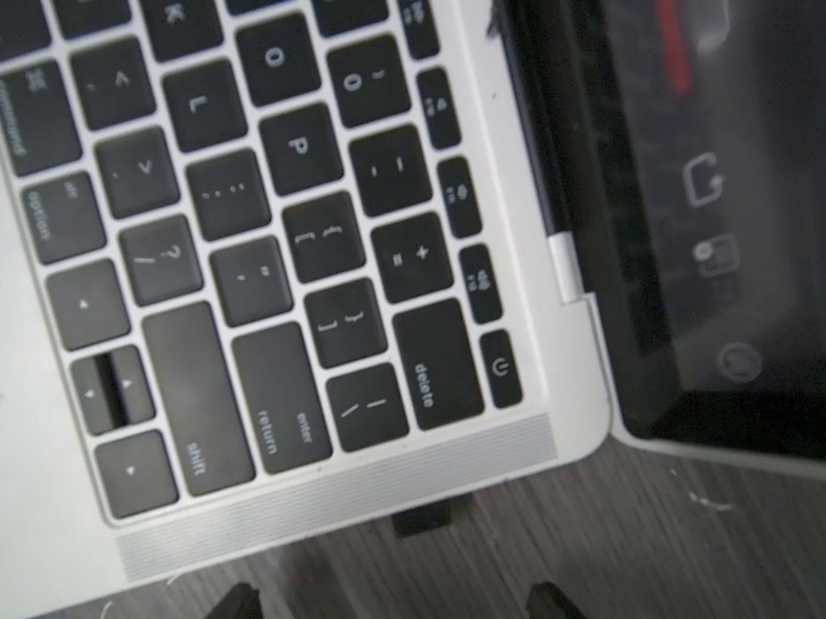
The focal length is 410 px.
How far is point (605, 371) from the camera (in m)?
0.094
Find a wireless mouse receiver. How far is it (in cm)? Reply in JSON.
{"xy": [425, 516], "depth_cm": 10.2}
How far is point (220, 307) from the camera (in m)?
0.096
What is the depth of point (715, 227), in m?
0.065
